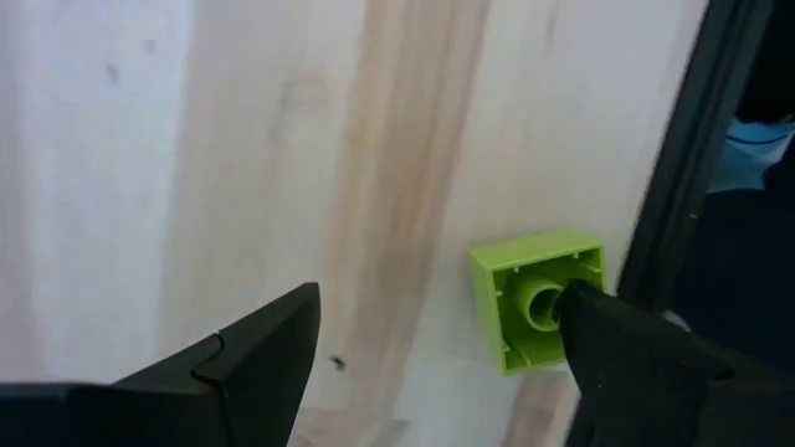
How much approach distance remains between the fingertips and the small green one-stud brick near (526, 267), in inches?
0.3 inches
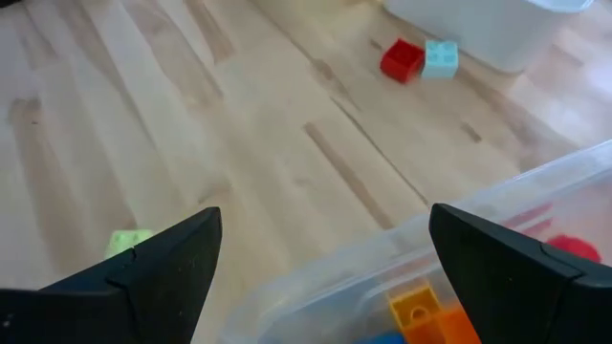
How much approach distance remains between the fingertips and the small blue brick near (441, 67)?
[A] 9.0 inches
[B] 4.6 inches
[A]
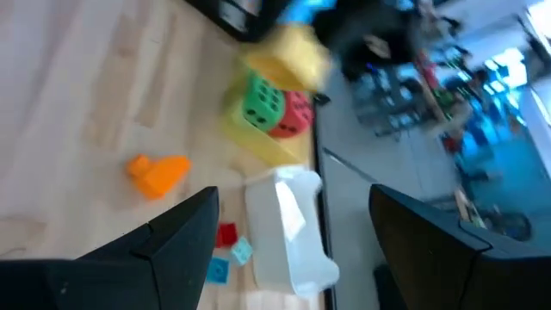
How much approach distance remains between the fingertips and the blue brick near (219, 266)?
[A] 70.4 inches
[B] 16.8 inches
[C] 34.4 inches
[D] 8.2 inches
[D]
